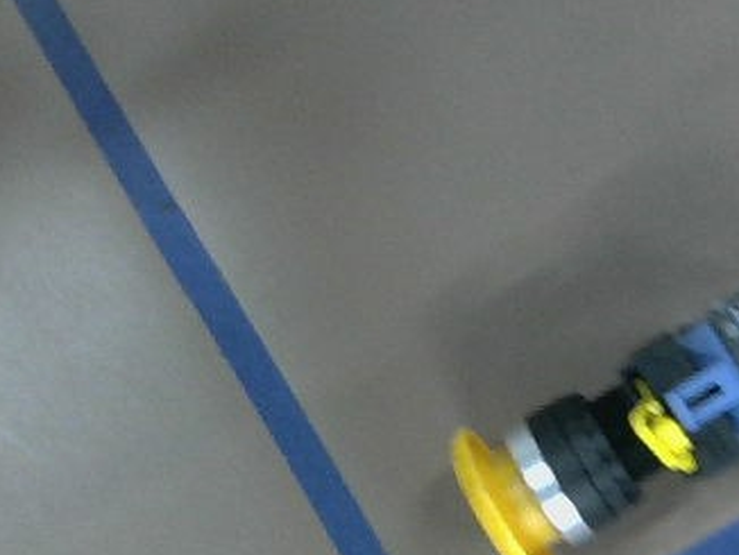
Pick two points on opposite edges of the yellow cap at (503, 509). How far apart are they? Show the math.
Real size ≈ 1.5 cm
Endpoints: (481, 523), (532, 492)
Apparent size = sqrt((532 - 481)^2 + (523 - 492)^2) = 60 px
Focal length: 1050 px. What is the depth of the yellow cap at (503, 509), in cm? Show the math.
Depth = focal length * real size / apparent size = 1050 * 1.5 / 60 = 26.2 cm
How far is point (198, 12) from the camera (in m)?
0.273
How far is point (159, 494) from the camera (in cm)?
27.6
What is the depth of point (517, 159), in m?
0.270
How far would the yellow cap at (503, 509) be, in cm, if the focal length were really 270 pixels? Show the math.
Depth = focal length * real size / apparent size = 270 * 1.5 / 60 = 6.8 cm
